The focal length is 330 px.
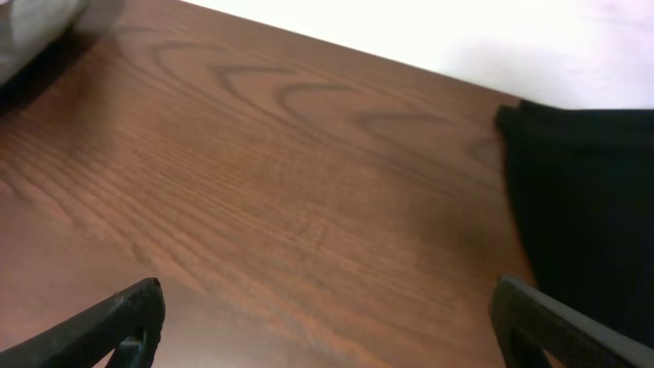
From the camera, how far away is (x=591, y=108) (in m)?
0.37

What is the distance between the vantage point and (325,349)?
295 mm

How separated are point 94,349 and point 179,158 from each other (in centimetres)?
34.5

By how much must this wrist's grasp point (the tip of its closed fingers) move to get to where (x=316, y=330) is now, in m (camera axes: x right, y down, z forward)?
(-0.007, 0.101, 0.207)

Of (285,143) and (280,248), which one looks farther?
(285,143)

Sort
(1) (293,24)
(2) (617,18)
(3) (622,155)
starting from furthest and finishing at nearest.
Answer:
(1) (293,24) → (3) (622,155) → (2) (617,18)

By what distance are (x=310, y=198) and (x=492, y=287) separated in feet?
0.65

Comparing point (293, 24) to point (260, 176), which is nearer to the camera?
point (260, 176)

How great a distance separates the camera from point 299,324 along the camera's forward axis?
305mm

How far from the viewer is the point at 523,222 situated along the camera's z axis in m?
0.33

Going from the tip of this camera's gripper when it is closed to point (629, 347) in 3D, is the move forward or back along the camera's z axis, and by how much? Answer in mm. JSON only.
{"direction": "back", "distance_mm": 38}

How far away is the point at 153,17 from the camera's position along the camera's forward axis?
1.614 ft

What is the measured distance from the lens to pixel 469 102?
0.40 m

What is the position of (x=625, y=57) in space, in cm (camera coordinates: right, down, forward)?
(28.7, -11.8, 31.3)

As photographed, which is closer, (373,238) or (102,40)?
(373,238)

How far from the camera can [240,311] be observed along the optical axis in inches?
12.31

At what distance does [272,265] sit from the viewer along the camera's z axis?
0.33 metres

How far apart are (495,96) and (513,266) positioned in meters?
0.20

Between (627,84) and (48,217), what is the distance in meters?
0.63

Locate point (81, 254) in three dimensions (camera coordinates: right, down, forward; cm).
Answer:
(-25.5, 7.5, 34.4)

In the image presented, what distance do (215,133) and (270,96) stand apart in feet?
0.27

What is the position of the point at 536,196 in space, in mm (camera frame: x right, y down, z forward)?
(222, 15, 343)

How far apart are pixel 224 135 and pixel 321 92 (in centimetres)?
13.1

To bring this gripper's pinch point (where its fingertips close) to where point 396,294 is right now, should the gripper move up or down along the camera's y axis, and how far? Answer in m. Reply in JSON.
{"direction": "down", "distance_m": 0.071}

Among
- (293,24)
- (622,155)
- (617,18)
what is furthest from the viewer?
(293,24)

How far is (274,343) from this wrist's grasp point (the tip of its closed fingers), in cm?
23.8

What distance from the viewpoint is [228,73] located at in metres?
0.44
